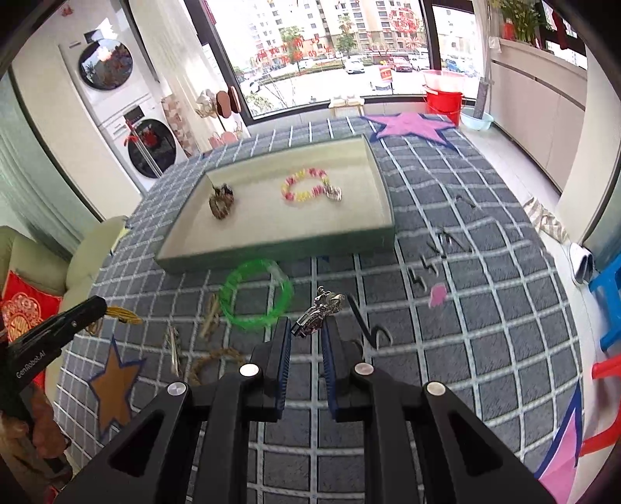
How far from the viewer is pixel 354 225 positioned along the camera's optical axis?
0.261m

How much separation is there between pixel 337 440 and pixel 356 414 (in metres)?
0.116

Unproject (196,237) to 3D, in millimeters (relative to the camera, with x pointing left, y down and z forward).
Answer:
(158, -40, 325)

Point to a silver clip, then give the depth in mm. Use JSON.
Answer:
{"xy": [173, 345], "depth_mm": 219}

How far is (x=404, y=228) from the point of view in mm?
241

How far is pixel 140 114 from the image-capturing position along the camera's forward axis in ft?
3.859

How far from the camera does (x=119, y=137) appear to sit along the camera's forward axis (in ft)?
3.443

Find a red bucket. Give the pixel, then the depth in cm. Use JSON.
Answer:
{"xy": [443, 97], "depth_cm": 119.5}

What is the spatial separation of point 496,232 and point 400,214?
119mm

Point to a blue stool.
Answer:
(609, 306)

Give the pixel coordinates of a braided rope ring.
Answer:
[212, 362]

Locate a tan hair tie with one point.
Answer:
(210, 316)

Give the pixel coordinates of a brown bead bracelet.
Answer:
(221,203)

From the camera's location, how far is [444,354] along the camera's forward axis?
6.17 inches

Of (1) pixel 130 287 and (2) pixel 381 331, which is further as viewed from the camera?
(1) pixel 130 287

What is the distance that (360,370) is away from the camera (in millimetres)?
74

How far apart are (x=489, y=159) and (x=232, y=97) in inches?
75.71

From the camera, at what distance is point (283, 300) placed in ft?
0.701

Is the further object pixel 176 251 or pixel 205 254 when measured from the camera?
pixel 176 251

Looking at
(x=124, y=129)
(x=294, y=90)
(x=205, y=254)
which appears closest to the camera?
(x=205, y=254)

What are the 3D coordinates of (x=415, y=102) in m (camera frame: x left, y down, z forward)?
(-0.944, -1.368, 1.507)

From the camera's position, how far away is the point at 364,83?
1554mm

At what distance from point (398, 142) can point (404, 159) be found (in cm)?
6.7
